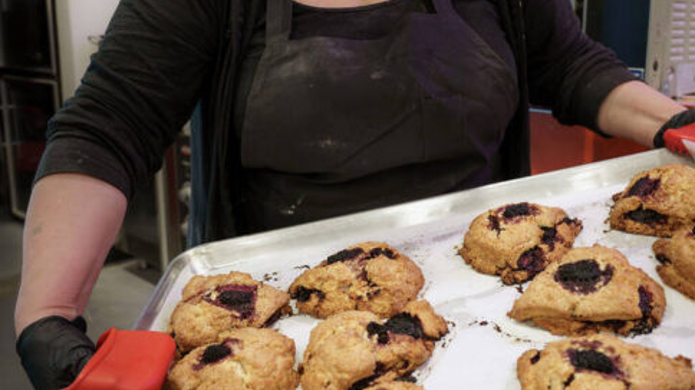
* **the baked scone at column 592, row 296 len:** 120mm.
